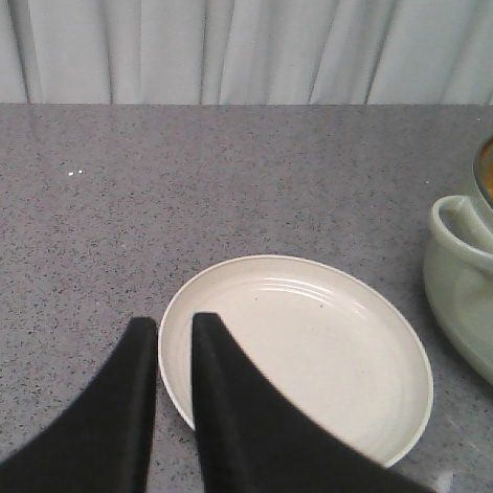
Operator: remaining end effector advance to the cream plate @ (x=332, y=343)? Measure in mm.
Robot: 244
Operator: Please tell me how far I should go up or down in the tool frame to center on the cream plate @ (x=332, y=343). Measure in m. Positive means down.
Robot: 0.173
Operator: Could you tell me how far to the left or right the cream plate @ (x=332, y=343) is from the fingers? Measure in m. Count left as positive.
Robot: -0.131
